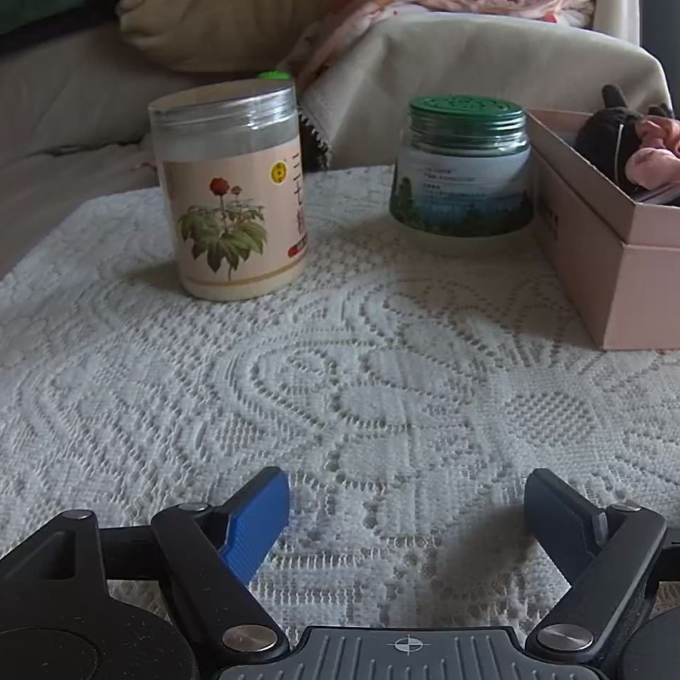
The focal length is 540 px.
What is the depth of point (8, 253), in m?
0.501
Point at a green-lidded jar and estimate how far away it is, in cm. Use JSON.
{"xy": [462, 179], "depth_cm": 26.2}
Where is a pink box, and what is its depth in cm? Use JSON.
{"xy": [653, 276], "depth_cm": 20.0}
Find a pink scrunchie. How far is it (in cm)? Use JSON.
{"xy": [673, 154], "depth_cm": 24.6}
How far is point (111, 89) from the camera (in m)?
0.838
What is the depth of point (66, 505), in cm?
15.2
